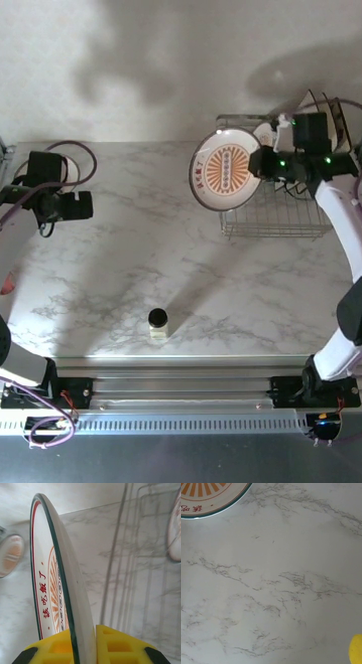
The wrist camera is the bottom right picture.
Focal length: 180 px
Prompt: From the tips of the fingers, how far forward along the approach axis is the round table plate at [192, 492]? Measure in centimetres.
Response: 24.3 cm.

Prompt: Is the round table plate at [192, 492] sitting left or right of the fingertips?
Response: Left.

